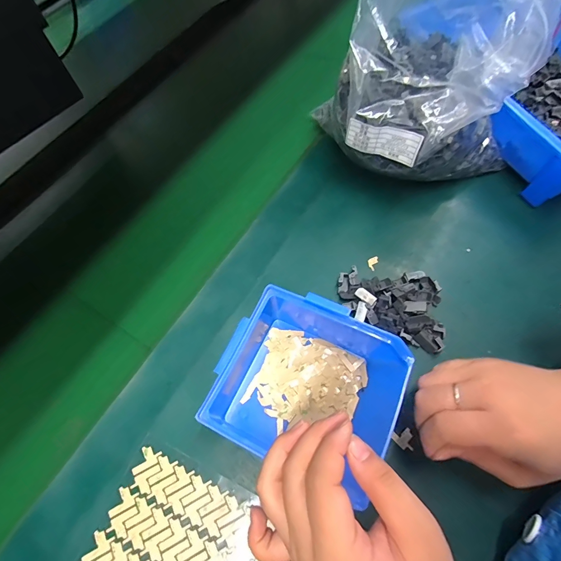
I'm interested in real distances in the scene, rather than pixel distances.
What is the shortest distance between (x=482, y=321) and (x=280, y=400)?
21.0cm

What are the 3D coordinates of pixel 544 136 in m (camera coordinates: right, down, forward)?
(0.268, -0.146, 0.347)

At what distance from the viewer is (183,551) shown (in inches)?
10.45

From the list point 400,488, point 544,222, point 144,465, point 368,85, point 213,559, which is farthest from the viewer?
point 544,222

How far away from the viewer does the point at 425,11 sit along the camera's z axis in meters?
0.38

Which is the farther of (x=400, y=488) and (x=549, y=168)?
(x=549, y=168)

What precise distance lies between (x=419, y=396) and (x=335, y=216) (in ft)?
0.71

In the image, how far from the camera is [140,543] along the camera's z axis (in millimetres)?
270

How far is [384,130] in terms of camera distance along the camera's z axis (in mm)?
331

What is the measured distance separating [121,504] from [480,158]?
1.619 feet

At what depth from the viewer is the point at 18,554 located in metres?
0.27

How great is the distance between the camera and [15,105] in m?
0.59

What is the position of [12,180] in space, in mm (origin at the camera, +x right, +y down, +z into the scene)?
(-355, -132, 453)

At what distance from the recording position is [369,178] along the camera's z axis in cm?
40.8

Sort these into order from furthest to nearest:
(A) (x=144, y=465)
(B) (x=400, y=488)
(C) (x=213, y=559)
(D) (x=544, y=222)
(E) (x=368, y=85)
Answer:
(D) (x=544, y=222) > (E) (x=368, y=85) > (A) (x=144, y=465) > (C) (x=213, y=559) > (B) (x=400, y=488)

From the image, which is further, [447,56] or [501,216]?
[501,216]

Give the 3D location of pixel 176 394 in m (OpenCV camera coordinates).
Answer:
(-0.095, 0.104, 0.311)

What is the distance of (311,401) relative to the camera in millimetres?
303

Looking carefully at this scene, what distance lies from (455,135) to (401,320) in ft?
0.63

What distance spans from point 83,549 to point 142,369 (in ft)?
0.46

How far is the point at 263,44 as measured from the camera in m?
1.14

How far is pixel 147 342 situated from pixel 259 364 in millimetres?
121

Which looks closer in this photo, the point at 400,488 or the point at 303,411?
the point at 400,488
